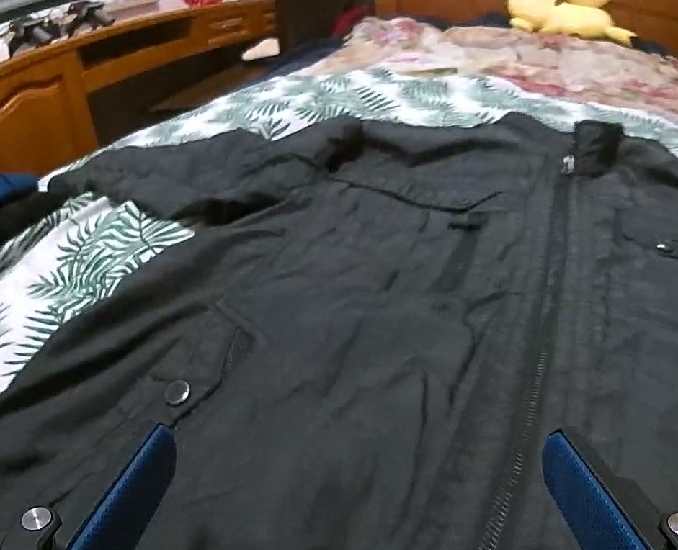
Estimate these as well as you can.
[request] How far is the flat-spread black zippered jacket located at x=443, y=325 from where the picture was taken? A rough figure will do.
[reply] approximately 9 in
[request] How far is the spot at pixel x=103, y=486 to the flat-spread black zippered jacket located at x=443, y=325? A rough figure will do.
[reply] approximately 7 in
[request] Roughly how much farther back than the spot at pixel x=285, y=138 is the spot at pixel x=516, y=52? A rough figure will do.
[reply] approximately 28 in
[request] Depth reading at the spot at pixel x=241, y=49? A rough figure will do.
[reply] approximately 64 in
[request] Work out how far the spot at pixel x=56, y=348 is from the camera's viewpoint. A rough figure will do.
[reply] approximately 8 in
